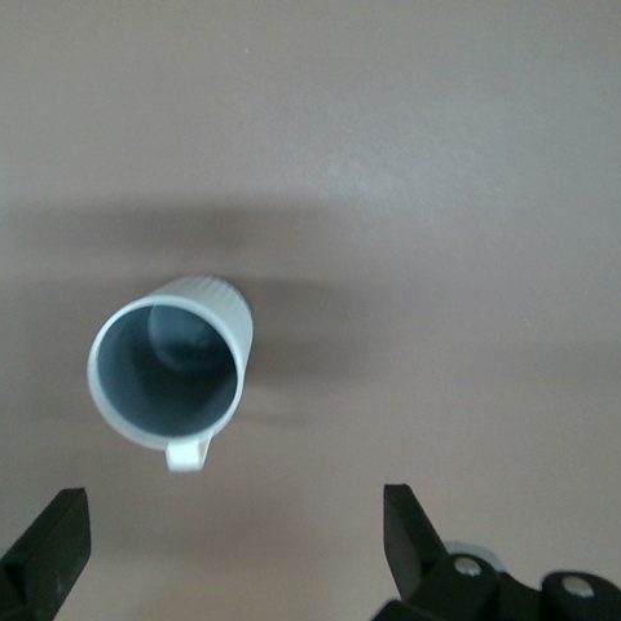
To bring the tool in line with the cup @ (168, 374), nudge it left.
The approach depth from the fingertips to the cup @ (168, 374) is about 20 cm.
